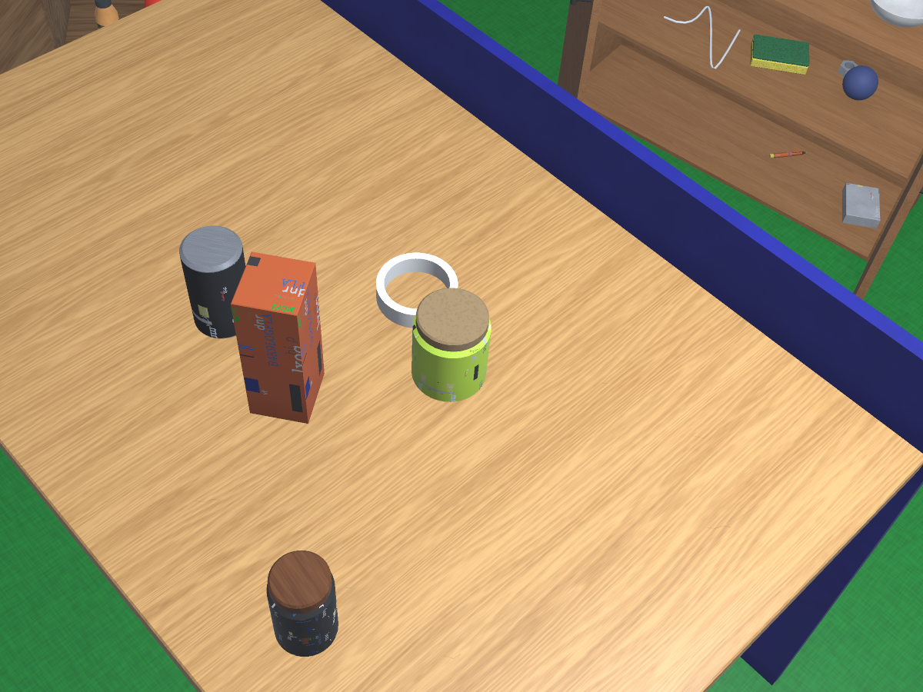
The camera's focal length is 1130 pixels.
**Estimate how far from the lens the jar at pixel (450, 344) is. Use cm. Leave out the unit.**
115.5

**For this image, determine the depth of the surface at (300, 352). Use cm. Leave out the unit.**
111.0

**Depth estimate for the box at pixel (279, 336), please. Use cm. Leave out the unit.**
109.5

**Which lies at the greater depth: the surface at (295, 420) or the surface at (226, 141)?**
surface at (226, 141)

